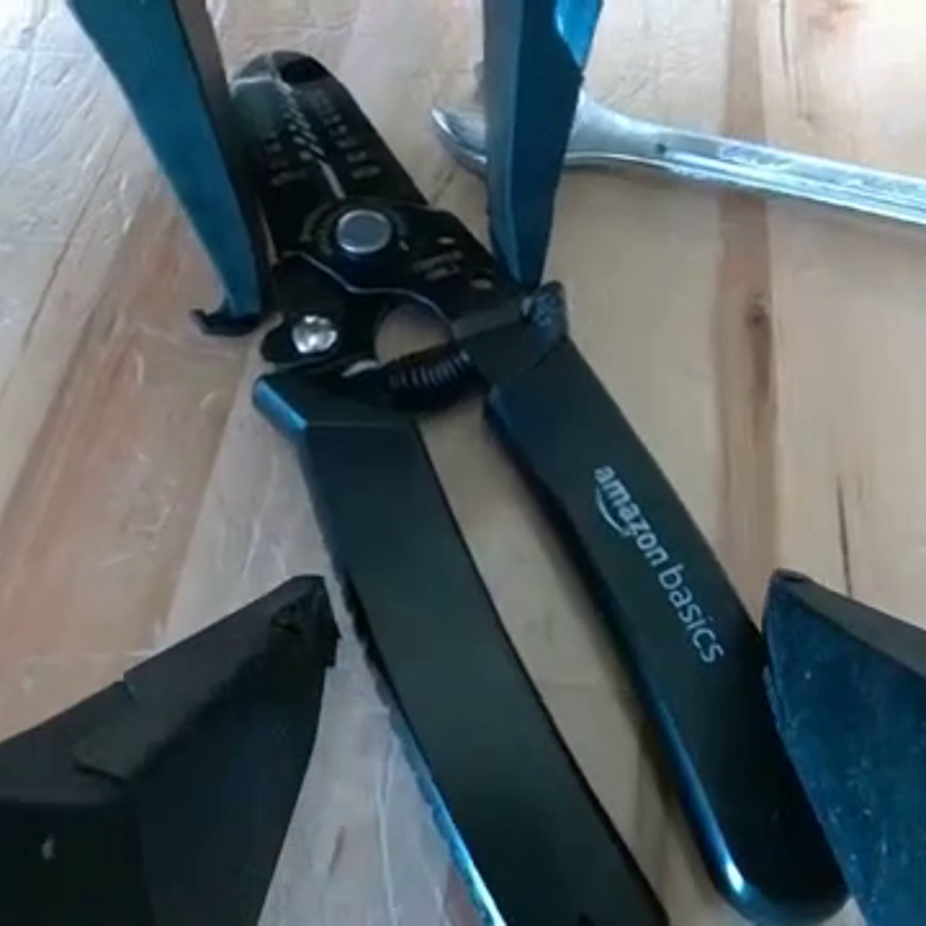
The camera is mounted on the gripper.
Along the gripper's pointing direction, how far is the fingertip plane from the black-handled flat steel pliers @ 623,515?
0.008 meters.
